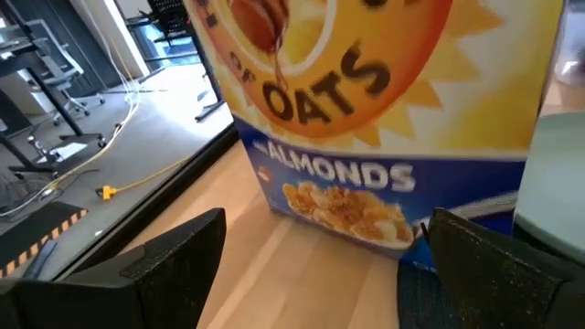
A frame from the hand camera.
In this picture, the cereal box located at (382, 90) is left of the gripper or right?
Right
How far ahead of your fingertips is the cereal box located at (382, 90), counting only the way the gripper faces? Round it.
About 5 centimeters
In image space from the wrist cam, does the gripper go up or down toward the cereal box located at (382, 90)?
Up
